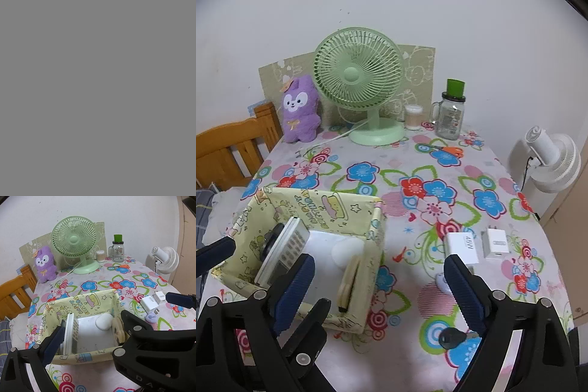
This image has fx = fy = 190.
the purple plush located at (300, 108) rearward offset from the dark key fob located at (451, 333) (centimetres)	28.2
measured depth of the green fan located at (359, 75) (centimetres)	32.8
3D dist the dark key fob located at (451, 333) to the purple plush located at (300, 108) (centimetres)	63.3
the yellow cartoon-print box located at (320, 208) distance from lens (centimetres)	24.5
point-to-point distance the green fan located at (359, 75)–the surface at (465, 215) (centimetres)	35.4
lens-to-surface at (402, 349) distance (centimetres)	17.5
